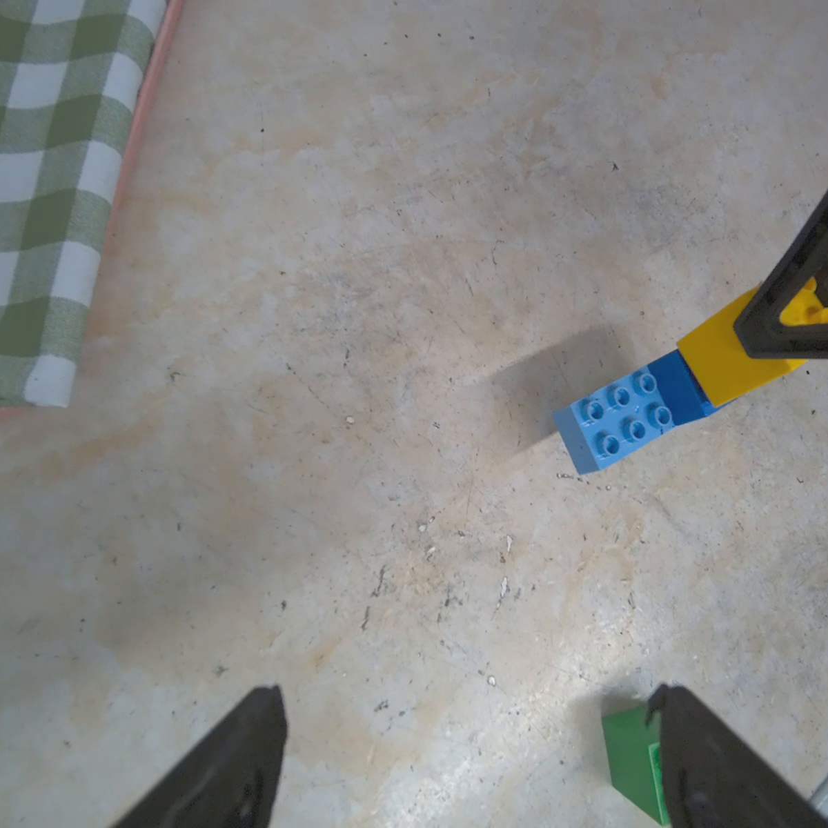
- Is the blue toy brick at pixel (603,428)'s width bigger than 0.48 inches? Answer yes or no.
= yes
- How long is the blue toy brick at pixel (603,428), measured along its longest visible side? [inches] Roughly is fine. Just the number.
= 2
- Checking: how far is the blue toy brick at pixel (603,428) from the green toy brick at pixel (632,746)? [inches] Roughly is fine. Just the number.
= 6
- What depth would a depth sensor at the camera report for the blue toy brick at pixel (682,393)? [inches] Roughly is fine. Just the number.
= 8
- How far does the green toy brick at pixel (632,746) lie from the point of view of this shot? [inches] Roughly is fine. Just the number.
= 9
